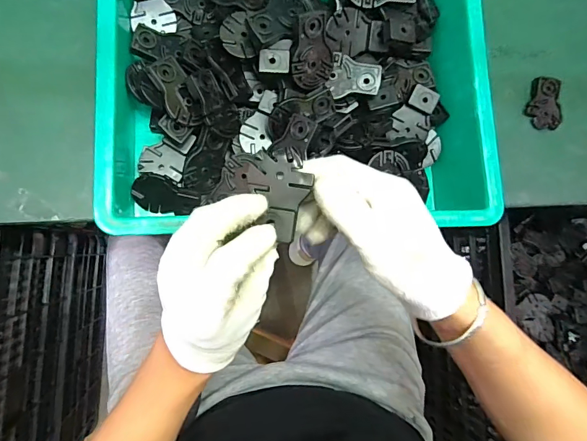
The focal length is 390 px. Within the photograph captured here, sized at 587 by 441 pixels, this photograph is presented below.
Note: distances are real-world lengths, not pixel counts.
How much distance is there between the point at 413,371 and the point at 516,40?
1.435ft

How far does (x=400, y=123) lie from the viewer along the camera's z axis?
0.388 metres

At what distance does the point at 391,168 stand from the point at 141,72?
0.240m

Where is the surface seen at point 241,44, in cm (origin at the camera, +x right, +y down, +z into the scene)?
(-4.8, -15.8, 34.2)

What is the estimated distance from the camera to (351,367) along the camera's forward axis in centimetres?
53.6

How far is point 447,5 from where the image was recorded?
1.314 ft

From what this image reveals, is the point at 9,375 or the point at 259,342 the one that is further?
the point at 259,342

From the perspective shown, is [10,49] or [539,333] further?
[539,333]

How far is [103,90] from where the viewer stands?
0.294 m

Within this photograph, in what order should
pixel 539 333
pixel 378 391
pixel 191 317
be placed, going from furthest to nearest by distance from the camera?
pixel 539 333 > pixel 378 391 > pixel 191 317

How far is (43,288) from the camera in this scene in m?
0.633

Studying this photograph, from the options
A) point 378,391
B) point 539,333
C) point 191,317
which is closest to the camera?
point 191,317

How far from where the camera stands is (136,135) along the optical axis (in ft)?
1.221

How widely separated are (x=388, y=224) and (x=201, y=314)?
12.8 cm

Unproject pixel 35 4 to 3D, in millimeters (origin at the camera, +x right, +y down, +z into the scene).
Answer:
(-259, -217, 359)

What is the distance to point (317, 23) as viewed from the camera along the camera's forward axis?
0.330 m

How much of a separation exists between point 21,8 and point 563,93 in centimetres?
59.6

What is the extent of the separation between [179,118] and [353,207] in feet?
0.583

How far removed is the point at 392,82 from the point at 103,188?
0.279m

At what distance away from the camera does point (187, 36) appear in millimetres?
364

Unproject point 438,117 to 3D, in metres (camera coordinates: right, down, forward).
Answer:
(0.144, -0.105, 0.412)

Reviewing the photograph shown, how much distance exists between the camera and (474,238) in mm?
680

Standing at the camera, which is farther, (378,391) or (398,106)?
(378,391)
